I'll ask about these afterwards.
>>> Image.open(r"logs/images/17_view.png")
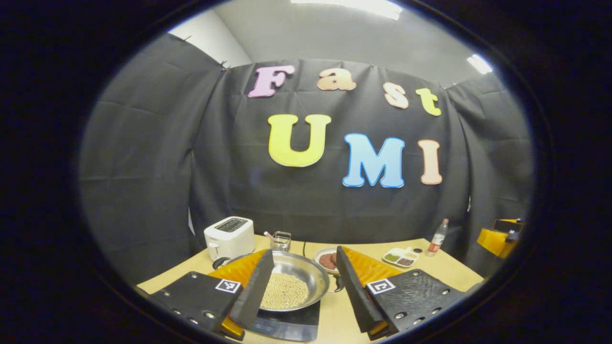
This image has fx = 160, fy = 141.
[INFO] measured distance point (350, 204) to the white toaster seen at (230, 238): 61.0 cm.
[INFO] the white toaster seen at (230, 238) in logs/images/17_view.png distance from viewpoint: 45.0 cm.
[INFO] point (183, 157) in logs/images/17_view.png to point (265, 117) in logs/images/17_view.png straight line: 59.8 cm.
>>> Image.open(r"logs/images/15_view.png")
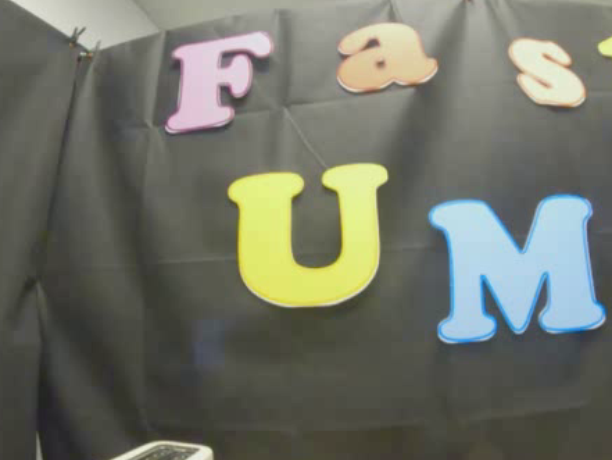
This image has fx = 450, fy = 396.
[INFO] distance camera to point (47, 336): 97.7 cm.
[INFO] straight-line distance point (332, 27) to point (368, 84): 26.2 cm.
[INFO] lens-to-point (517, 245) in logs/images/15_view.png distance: 86.2 cm.
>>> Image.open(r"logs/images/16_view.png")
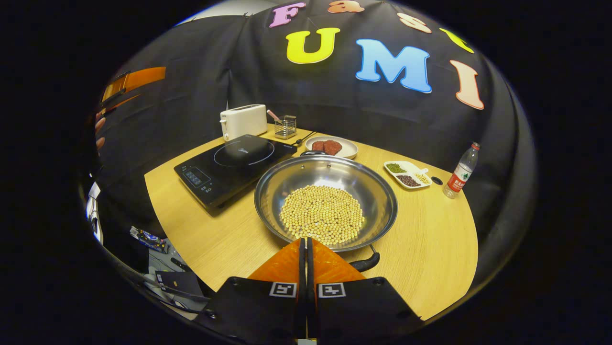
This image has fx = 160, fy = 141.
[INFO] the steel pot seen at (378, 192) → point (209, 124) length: 129.7 cm.
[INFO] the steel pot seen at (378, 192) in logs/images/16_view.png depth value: 30.3 cm.
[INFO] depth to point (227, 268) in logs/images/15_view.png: 97.6 cm.
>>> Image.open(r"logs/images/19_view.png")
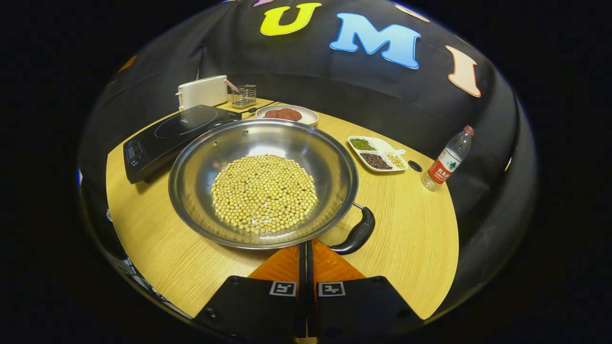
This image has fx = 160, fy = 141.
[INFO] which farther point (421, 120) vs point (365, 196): Point (421, 120).
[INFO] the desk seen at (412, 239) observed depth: 20.9 cm.
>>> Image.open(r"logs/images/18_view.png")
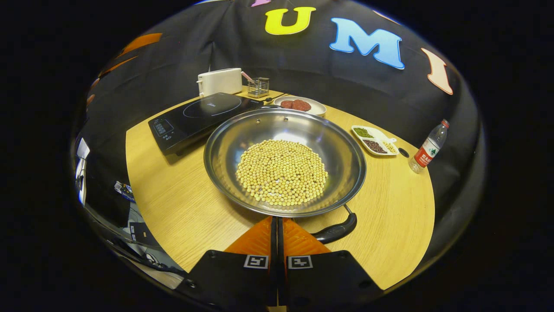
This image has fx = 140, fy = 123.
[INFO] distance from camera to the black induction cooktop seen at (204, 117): 31.4 cm.
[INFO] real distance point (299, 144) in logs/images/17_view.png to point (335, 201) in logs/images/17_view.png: 39.9 cm.
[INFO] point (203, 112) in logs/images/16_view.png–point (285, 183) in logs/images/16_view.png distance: 117.9 cm.
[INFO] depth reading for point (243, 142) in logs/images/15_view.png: 107.3 cm.
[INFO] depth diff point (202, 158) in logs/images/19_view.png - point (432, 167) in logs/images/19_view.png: -9.0 cm.
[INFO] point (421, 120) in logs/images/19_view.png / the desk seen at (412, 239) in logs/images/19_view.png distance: 51.6 cm.
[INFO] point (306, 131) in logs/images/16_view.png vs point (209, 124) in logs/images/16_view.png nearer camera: Point (306, 131) in logs/images/16_view.png.
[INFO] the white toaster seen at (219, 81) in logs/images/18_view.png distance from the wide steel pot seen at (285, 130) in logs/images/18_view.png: 47.6 cm.
